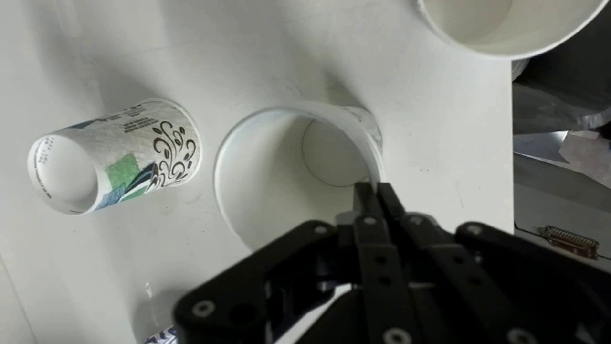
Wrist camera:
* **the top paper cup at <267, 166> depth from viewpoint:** 23.0 cm.
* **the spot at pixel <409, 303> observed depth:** 7.9 cm.
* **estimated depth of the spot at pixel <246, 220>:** 20.9 cm.
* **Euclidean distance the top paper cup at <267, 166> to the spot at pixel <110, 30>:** 22.6 cm.
